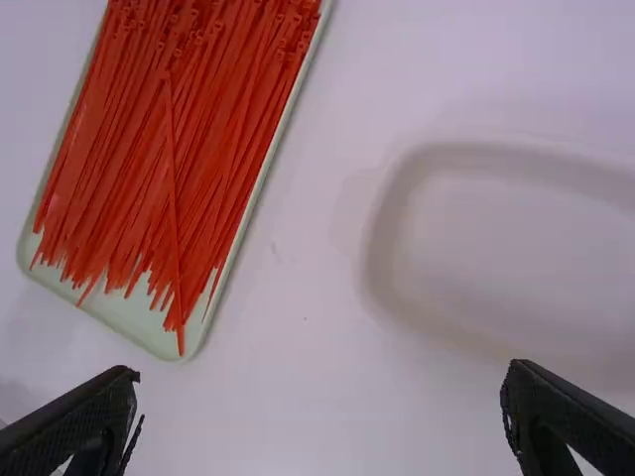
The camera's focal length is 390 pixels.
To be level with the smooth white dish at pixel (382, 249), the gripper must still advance 18 cm.
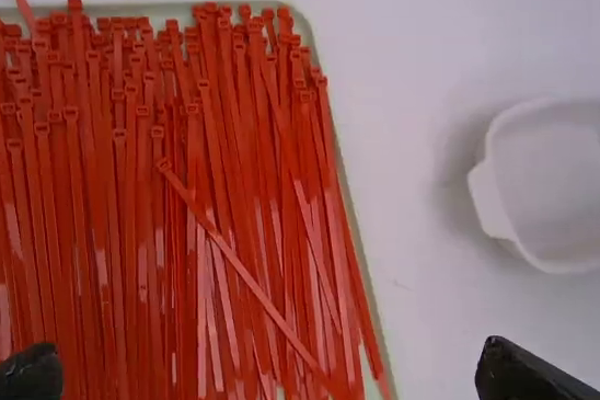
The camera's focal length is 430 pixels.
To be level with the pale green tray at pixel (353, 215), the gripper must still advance 23 cm.
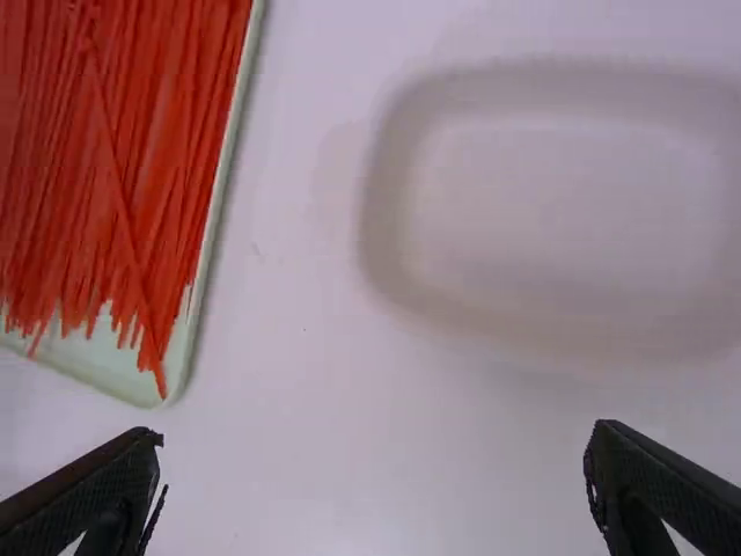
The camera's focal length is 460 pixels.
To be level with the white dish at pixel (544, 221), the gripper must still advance 16 cm.
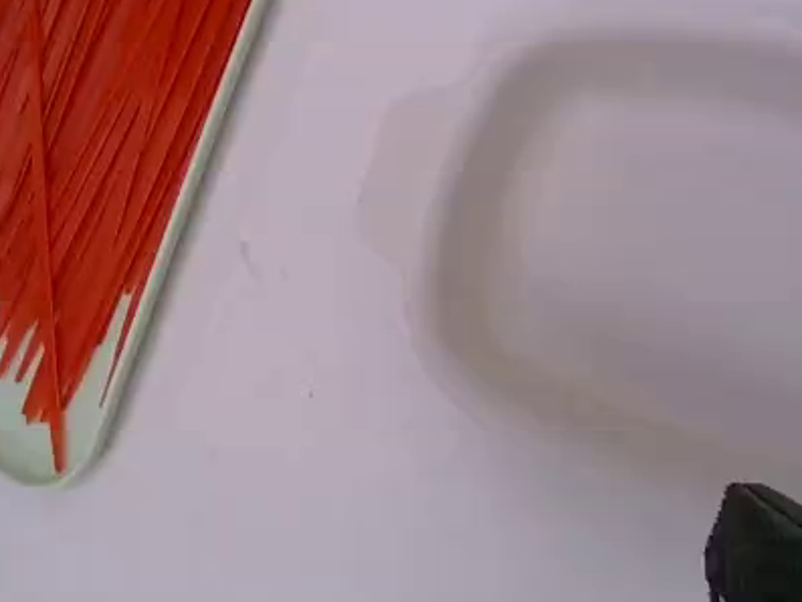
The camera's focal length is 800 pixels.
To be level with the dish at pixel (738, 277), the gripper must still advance 16 cm.
